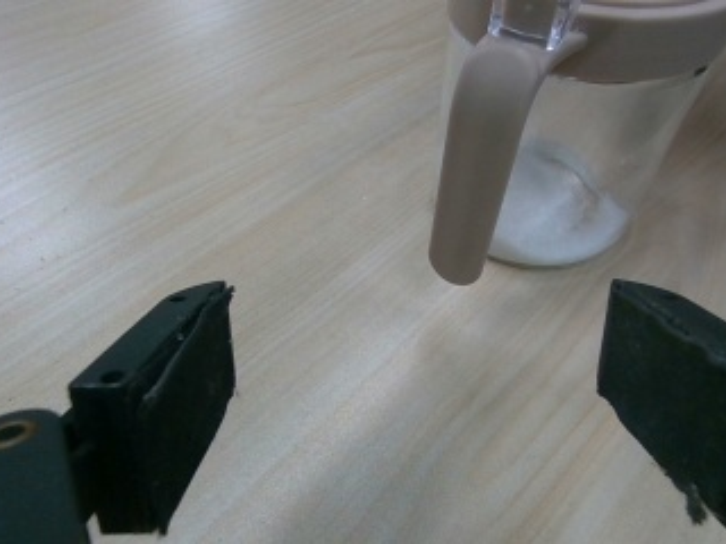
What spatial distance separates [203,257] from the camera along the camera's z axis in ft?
0.625

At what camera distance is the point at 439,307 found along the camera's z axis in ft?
0.568

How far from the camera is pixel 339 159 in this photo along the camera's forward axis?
227mm

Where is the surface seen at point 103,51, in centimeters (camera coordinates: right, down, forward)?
(-15.6, -13.3, 29.9)

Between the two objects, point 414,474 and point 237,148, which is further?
point 237,148

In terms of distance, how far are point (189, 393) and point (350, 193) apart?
0.147m

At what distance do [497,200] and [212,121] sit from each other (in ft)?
0.569

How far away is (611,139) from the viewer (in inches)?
5.61

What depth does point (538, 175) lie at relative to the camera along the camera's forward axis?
15.3 cm

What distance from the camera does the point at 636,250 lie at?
187 mm

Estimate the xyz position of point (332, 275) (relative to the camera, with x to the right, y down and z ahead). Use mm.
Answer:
(-11, 1, 184)

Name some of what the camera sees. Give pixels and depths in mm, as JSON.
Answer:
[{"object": "little white powder", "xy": [561, 214], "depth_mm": 165}]

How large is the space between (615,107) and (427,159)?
10.2 centimetres

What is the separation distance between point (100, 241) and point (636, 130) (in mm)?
194

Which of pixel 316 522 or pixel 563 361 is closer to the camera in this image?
pixel 316 522

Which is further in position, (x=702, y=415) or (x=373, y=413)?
(x=373, y=413)

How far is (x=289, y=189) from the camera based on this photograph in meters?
0.215

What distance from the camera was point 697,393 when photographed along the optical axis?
7.1cm
